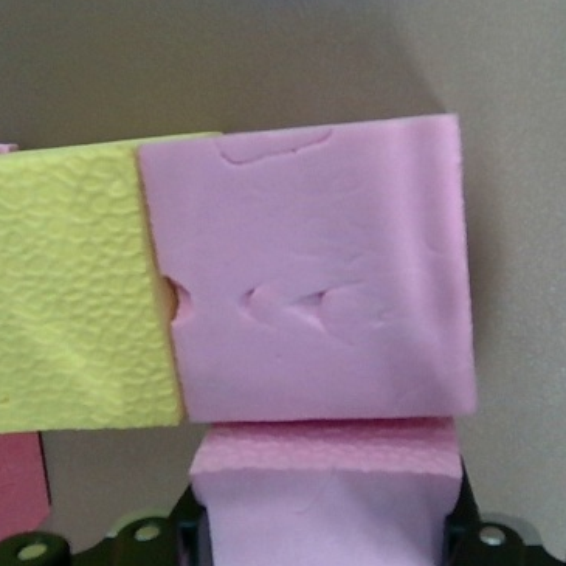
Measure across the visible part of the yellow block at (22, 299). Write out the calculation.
Actual size: about 5.8 cm
Opposite edges: (7, 157), (37, 428)
Size in pixels = sqrt((37 - 7)^2 + (428 - 157)^2) = 273 px
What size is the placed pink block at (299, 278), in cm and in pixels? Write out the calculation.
Actual size: about 5.9 cm
Opposite edges: (177, 290), (466, 263)
Size in pixels = sqrt((466 - 177)^2 + (290 - 263)^2) = 290 px
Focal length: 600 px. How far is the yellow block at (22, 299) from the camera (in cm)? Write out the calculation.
Distance = focal length * actual size / size in pixels = 600 * 5.8 / 273 = 12.7 cm
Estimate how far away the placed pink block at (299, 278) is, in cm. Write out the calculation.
Distance = focal length * actual size / size in pixels = 600 * 5.9 / 290 = 12.2 cm
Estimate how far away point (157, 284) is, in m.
0.121
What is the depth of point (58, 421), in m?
0.129
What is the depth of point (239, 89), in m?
0.167
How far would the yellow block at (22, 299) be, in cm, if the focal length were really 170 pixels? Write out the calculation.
Distance = focal length * actual size / size in pixels = 170 * 5.8 / 273 = 3.6 cm
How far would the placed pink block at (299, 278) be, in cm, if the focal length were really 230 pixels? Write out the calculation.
Distance = focal length * actual size / size in pixels = 230 * 5.9 / 290 = 4.7 cm
